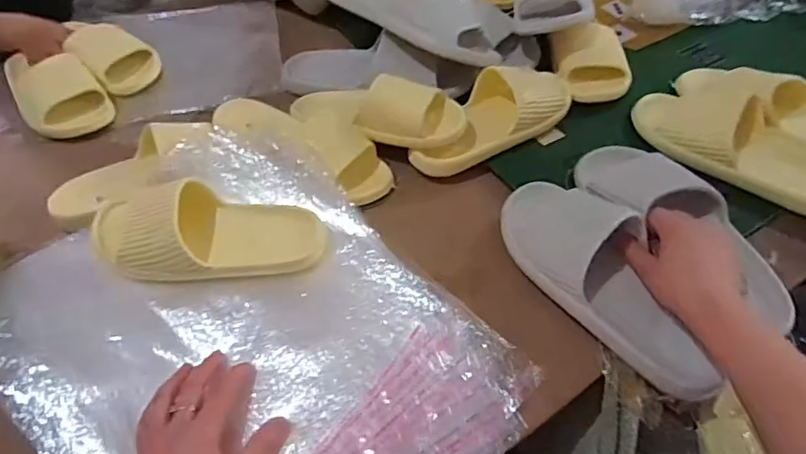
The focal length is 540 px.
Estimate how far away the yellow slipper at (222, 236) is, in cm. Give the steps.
Opposite edges: (90, 230), (327, 230)
Physical size across the line of sight ≈ 24.9 cm
Size in the image = 327 - 90 = 237 px
Depth = focal length · physical size / size in the image = 540 · 24.9 / 237 = 56.7 cm
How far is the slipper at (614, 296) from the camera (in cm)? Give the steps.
Opposite edges: (507, 198), (723, 382)
Physical size across the line of sight ≈ 28.1 cm
Size in the image = √((723 - 507)² + (382 - 198)²) = 284 px
Depth = focal length · physical size / size in the image = 540 · 28.1 / 284 = 53.4 cm
